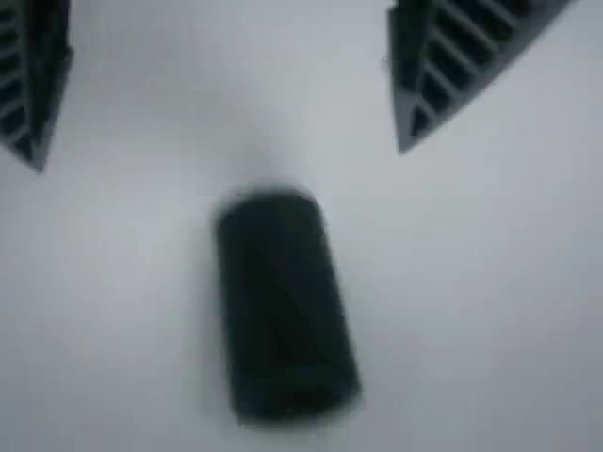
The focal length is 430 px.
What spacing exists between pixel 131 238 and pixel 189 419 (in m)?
0.116

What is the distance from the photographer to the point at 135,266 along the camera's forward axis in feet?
0.611

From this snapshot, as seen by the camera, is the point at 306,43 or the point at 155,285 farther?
the point at 155,285

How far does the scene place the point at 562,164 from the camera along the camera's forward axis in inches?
6.00

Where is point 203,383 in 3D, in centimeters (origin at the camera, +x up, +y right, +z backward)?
(-8.5, -4.8, -22.1)

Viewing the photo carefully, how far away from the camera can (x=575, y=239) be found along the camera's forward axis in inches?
6.57

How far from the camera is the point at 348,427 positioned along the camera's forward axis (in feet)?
0.758

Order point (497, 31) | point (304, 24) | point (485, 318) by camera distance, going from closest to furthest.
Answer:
1. point (497, 31)
2. point (304, 24)
3. point (485, 318)

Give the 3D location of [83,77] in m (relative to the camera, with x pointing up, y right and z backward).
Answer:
(0.049, -0.073, -0.148)

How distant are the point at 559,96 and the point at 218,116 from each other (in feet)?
0.376

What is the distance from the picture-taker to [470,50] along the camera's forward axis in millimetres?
74

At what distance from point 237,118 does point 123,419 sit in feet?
0.607

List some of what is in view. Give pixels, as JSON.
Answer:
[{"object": "black sleeve", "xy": [284, 300]}]

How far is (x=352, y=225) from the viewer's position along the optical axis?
0.170 meters

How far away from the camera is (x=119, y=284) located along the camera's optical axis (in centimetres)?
19.2

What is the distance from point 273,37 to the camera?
0.452 ft

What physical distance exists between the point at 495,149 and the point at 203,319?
0.142 m
